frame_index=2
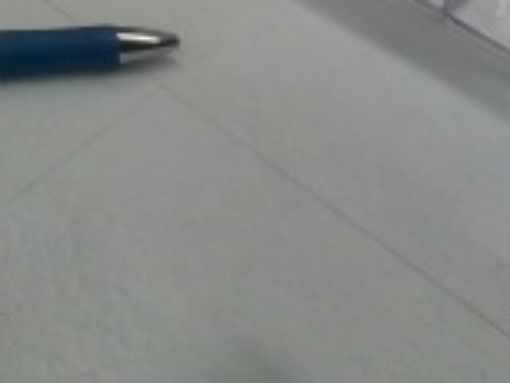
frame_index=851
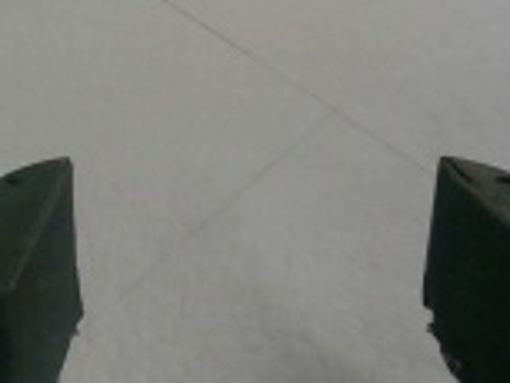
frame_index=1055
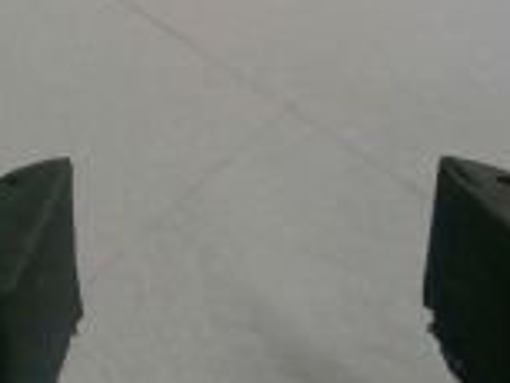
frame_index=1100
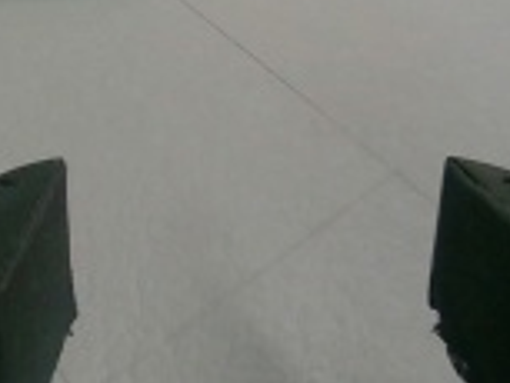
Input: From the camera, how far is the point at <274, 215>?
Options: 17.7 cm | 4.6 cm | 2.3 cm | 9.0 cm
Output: 17.7 cm
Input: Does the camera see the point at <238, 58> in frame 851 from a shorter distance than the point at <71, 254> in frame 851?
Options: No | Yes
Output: No
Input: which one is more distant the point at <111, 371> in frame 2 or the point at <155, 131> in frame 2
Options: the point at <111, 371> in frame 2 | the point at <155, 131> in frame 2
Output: the point at <155, 131> in frame 2
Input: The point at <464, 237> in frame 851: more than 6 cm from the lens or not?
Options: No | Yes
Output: Yes
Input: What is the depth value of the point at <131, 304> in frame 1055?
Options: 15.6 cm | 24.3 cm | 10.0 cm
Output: 15.6 cm
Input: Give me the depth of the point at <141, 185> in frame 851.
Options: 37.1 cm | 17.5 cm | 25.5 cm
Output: 17.5 cm
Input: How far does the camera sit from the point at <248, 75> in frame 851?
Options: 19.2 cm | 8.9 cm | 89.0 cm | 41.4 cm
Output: 19.2 cm
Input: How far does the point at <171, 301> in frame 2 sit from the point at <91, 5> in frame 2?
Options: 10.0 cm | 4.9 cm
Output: 10.0 cm
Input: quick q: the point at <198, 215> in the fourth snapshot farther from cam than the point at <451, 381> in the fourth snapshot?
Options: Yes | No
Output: Yes
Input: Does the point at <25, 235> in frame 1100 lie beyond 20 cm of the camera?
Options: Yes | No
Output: No
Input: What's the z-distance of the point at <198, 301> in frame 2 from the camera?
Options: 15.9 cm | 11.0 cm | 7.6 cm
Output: 15.9 cm
